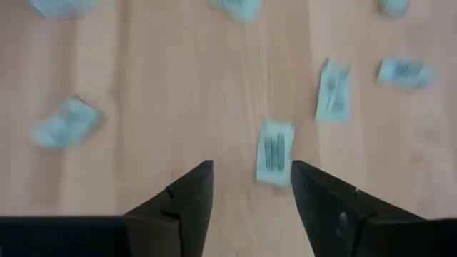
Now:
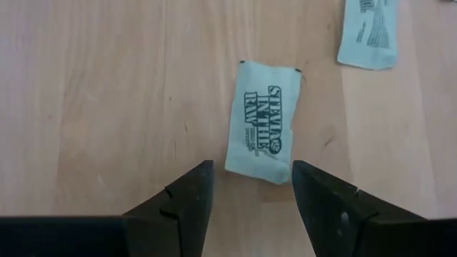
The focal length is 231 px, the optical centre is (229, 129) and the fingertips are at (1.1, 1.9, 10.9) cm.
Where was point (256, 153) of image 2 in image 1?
[271, 170]
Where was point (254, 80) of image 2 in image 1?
[270, 130]
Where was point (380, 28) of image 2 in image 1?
[340, 99]
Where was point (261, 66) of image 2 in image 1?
[273, 123]
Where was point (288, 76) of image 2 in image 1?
[288, 128]
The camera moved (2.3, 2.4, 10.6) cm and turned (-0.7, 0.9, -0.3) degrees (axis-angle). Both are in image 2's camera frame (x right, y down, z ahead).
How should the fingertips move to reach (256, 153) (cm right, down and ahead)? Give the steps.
In image 1: (271, 170)
Lens distortion: small
Without the rotation = (271, 170) rotated by (0.7, -0.9, 0.3) degrees = (267, 167)
Shift in y = 167 - 153 = 14 px
Pixels from centre = 167 - 129 = 38 px
Depth = (focal length * move down - pixels from centre * move ahead) / shift = (231 * 2.4 - 38 * 10.6) / 14 = (554.4 - 402.8) / 14 = 151.6 / 14 = 10.8 cm
Right of the camera = (x - centre x) * depth / focal length = (256 - 229) * 10.8 / 231 = 1.3 cm
Down from the camera = (y - centre y) * depth / focal length = (153 - 129) * 10.8 / 231 = 1.1 cm
From the fingertips = (right, down, depth) - fingertips = (1.3, 1.1, 10.8) - (1.1, 1.9, 10.9) = (0.2, -0.8, -0.1) cm
Is that point where the fingertips would close? yes
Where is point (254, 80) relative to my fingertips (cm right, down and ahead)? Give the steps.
In image 1: (270, 130)
Lens distortion: small
Without the rotation = (270, 130) rotated by (0.7, -0.9, 0.3) degrees = (266, 127)
Shift in y = 127 - 80 = 47 px
Pixels from centre = 127 - 129 = -2 px
Depth = (focal length * move down - pixels from centre * move ahead) / shift = (231 * 2.4 - (-2) * 10.6) / 47 = (554.4 - (-21.2)) / 47 = 575.6 / 47 = 12.2 cm
Right of the camera = (x - centre x) * depth / focal length = (254 - 229) * 12.2 / 231 = 1.3 cm
Down from the camera = (y - centre y) * depth / focal length = (80 - 129) * 12.2 / 231 = -2.6 cm
From the fingertips = (right, down, depth) - fingertips = (1.3, -2.6, 12.2) - (1.1, 1.9, 10.9) = (0.2, -4.5, 1.3) cm
Is that point where the fingertips would close? no
